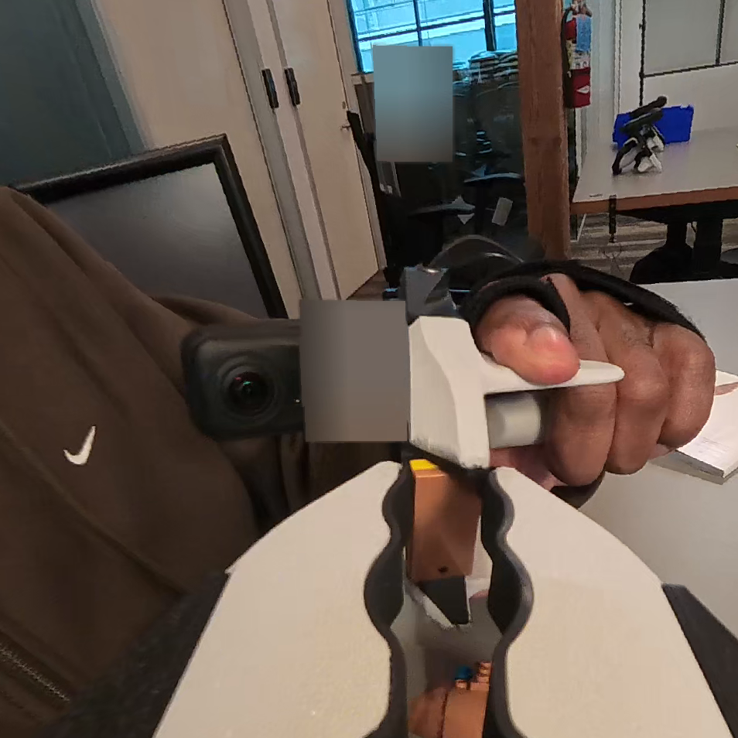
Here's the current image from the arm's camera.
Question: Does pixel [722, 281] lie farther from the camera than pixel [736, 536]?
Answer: Yes

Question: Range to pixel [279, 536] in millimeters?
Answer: 102mm

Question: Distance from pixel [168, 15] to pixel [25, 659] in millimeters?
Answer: 2929mm

